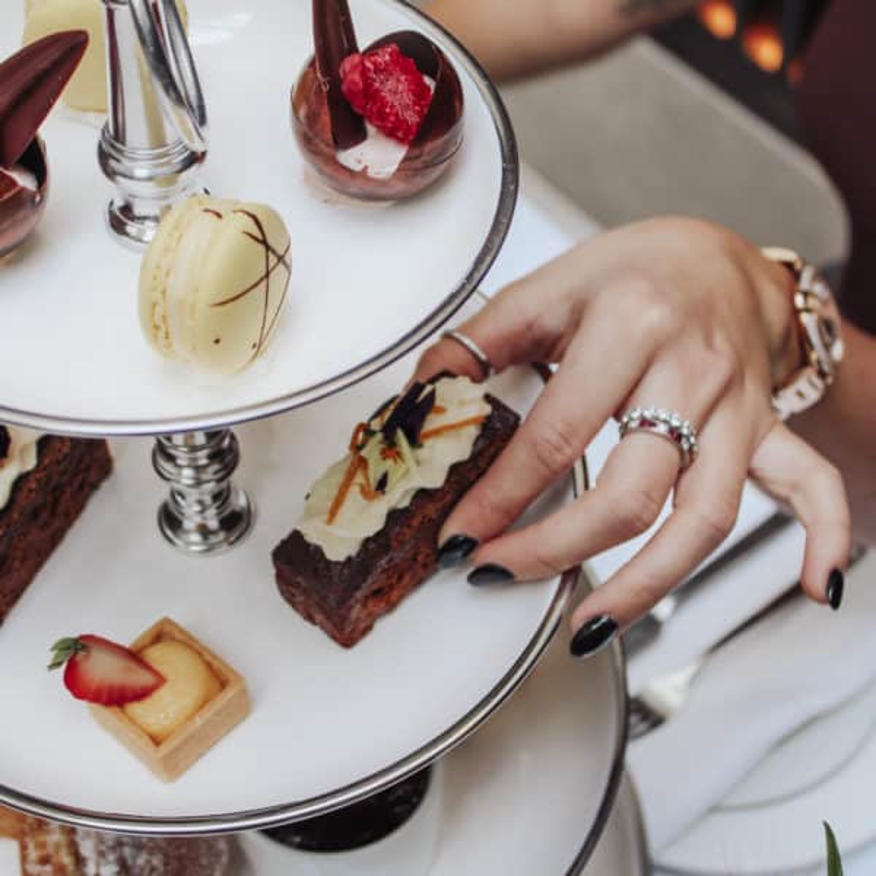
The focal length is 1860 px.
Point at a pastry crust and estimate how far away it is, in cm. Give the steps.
Location: (193, 729)
Opposite edges: (143, 762), (221, 659)
Span in pixels = sqrt((221 - 143)^2 + (762 - 659)^2) = 129 px
Physical span: about 3.2 cm
Depth = focal length * physical span / span in pixels = 1860 * 3.2 / 129 = 46.1 cm
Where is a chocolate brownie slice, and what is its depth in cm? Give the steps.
Location: (387, 548)
Opposite edges: (305, 618), (519, 422)
Span in pixels = sqrt((519 - 305)^2 + (618 - 422)^2) = 290 px
Physical span: about 7.5 cm
Depth = focal length * physical span / span in pixels = 1860 * 7.5 / 290 = 48.1 cm
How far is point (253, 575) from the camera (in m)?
0.498
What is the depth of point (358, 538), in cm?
48.2
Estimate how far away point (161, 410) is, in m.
0.393
